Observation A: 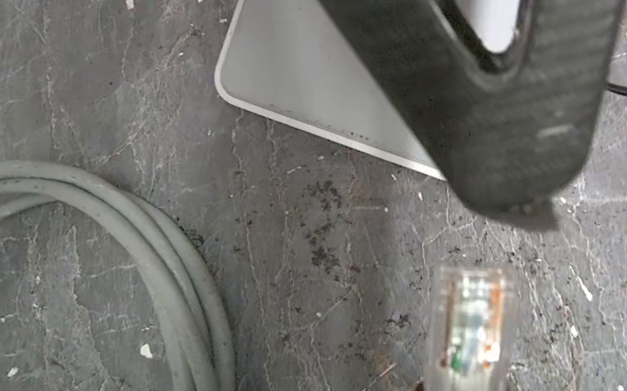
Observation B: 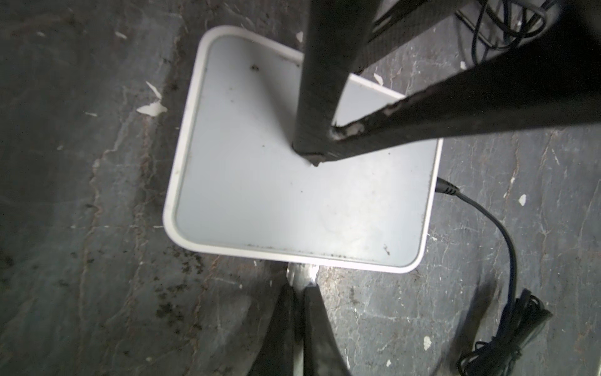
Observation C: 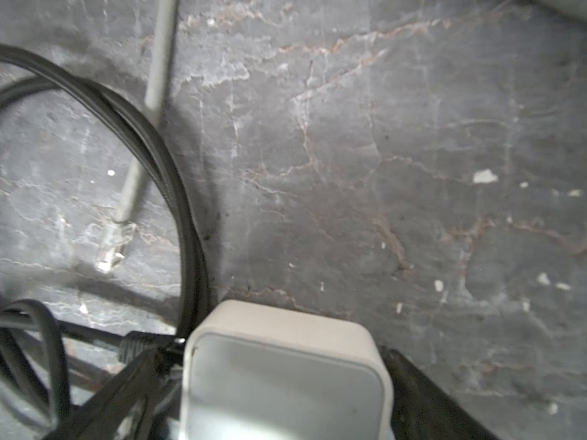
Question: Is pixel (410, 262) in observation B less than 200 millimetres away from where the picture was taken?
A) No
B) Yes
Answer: B

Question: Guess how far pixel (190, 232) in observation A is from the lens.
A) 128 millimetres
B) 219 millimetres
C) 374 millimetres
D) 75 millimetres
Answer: B

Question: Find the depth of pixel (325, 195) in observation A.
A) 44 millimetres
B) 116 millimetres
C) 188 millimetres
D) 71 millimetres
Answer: C

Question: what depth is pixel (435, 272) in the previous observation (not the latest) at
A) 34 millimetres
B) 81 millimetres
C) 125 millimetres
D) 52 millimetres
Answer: C

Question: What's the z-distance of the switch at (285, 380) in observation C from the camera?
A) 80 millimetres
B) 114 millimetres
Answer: A

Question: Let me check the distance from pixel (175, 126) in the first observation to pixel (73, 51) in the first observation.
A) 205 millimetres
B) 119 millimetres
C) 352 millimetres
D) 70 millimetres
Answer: D

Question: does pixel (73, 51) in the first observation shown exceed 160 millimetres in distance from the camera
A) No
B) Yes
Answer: B

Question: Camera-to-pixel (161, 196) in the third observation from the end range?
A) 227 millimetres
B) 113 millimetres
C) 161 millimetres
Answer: A

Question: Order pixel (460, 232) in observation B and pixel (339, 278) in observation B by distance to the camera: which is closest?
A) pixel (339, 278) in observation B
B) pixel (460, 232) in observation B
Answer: A

